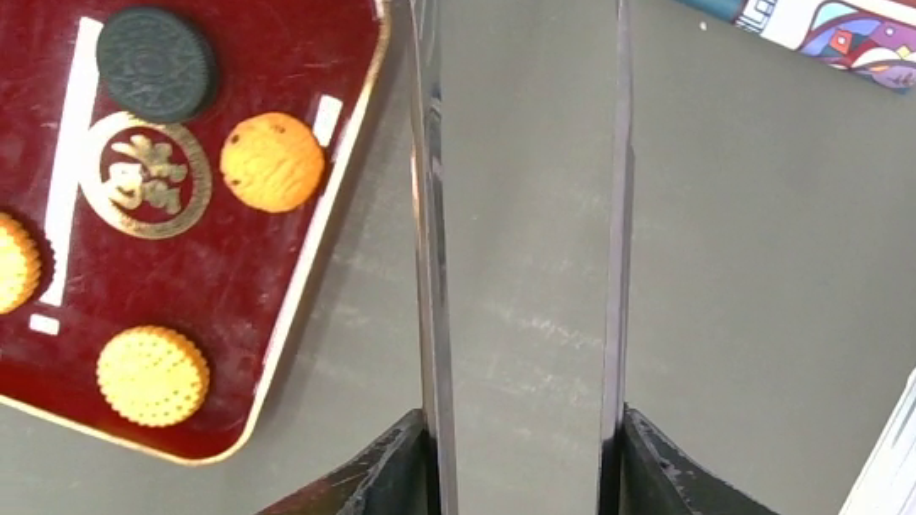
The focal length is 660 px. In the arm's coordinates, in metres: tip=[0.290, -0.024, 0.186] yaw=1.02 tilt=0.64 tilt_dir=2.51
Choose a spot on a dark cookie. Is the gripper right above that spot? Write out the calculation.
Dark cookie: at (154, 63)
Where the gripper would land: (506, 290)
Gap right in the picture: about -0.143 m
Gap up in the picture: about 0.097 m
Picture right, in the arm's axes = (cos(yaw), sin(yaw)) = (cos(1.02), sin(1.02)) = (0.523, 0.852)
Picture up, in the arm's axes = (-sin(yaw), cos(yaw)) = (-0.852, 0.523)
Move = gap right * picture right + gap up * picture up = -0.143 * (0.523, 0.852) + 0.097 * (-0.852, 0.523) = (-0.157, -0.071) m
Goal = tip + move = (0.290, -0.024) + (-0.157, -0.071) = (0.133, -0.095) m
Length of the move = sqrt((-0.157)^2 + (-0.071)^2) = 0.172 m
Lined up (within 0.02 m)? 0.172 >= 0.02, so no
